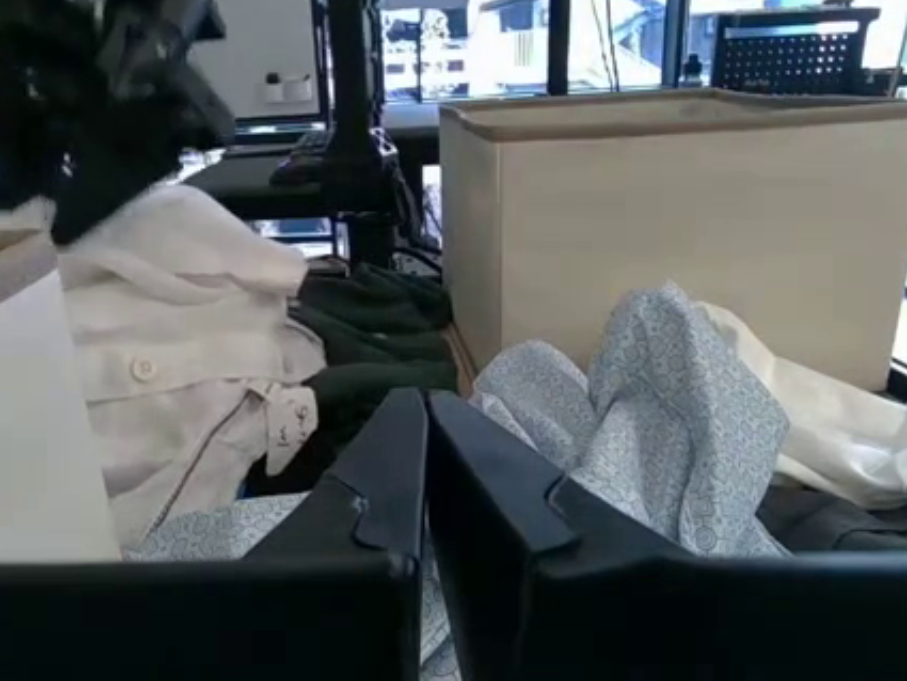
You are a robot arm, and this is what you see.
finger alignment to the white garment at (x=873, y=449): 28.2 centimetres right, 16.3 centimetres down
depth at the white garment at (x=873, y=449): 39.2 centimetres
